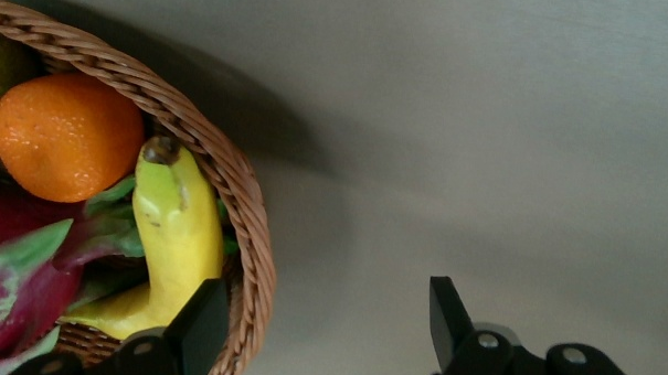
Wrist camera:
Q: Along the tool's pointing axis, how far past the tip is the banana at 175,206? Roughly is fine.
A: 3 cm
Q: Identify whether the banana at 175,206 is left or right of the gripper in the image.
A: left
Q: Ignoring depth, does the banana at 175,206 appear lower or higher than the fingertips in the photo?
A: higher
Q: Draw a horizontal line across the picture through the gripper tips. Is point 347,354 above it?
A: no
